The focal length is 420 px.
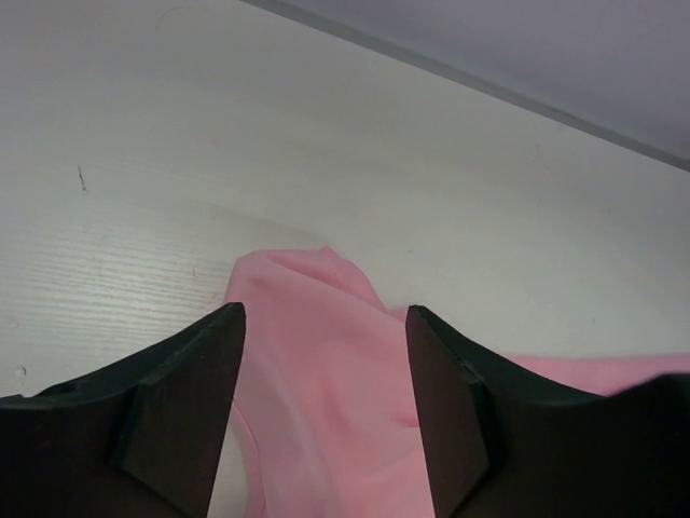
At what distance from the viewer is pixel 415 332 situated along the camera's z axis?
0.433 ft

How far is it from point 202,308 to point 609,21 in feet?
1.409

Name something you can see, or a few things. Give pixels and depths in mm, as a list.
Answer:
- pink cloth (313, 367): 275 mm

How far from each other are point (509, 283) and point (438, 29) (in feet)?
0.819

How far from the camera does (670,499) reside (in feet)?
0.118

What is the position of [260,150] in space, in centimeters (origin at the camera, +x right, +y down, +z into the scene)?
(-5.9, -8.5, 31.0)

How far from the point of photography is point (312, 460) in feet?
0.845

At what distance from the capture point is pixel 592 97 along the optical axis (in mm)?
464

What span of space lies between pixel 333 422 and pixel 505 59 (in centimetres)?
38.8

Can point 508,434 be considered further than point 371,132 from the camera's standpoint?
No

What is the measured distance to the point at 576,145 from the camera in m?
0.446

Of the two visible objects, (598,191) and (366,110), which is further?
(598,191)

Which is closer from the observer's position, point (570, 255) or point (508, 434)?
point (508, 434)

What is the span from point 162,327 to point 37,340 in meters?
0.063

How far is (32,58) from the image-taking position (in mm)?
271

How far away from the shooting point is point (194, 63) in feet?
1.023

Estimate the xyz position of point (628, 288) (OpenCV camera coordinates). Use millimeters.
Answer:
(281, 22, 408)

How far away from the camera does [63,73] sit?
275 mm
